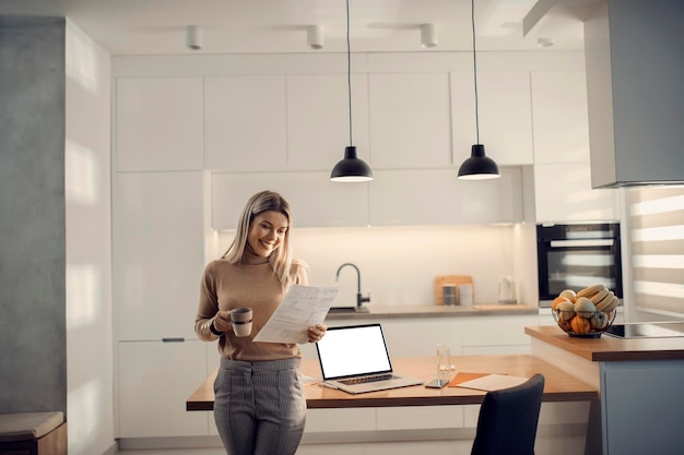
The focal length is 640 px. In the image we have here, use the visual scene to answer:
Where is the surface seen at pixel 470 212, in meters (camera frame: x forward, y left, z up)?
(4.84, -0.97, 0.12)

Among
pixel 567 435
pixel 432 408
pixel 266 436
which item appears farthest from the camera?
pixel 432 408

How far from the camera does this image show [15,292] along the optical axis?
3727mm

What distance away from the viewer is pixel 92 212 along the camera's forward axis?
165 inches

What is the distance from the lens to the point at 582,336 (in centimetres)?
285

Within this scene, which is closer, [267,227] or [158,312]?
[267,227]

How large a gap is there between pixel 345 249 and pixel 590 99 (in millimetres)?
2437

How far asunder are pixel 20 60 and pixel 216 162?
1.41 metres

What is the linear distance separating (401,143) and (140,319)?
228 cm

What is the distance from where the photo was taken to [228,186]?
4.79 meters

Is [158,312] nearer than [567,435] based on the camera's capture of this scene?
No

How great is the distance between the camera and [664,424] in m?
2.55

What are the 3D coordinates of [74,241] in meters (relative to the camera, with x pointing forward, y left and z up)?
(3.88, 1.63, -0.09)

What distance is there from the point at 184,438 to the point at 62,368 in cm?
118

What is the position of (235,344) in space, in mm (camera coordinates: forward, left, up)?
(2307, 386, -423)

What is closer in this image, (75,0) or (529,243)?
(75,0)

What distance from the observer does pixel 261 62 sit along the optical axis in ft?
15.4

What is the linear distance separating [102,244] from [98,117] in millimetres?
878

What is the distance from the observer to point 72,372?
3.82m

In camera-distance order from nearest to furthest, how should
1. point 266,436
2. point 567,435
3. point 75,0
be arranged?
point 266,436 < point 567,435 < point 75,0

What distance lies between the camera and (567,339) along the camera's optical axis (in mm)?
2826

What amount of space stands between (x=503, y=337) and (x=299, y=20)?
8.51 ft

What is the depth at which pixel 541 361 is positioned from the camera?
10.2 feet
